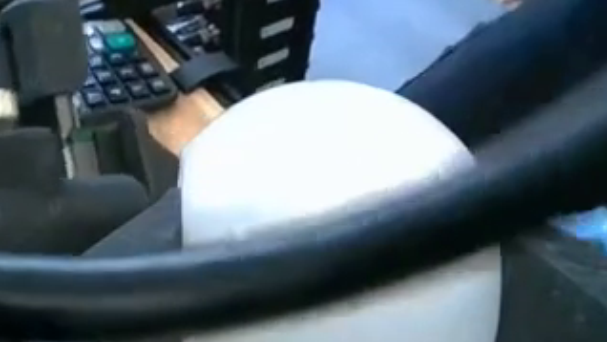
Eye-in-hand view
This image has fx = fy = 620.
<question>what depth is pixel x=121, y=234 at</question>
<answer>3 inches, roughly.</answer>
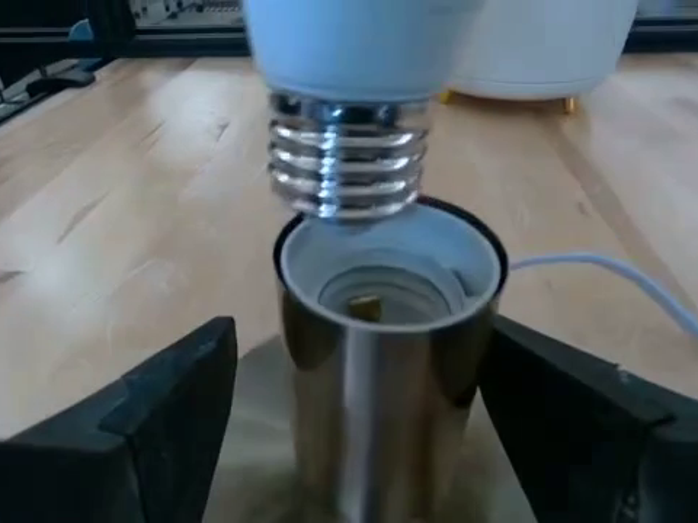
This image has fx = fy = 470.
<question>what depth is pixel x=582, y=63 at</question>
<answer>13 inches, roughly.</answer>
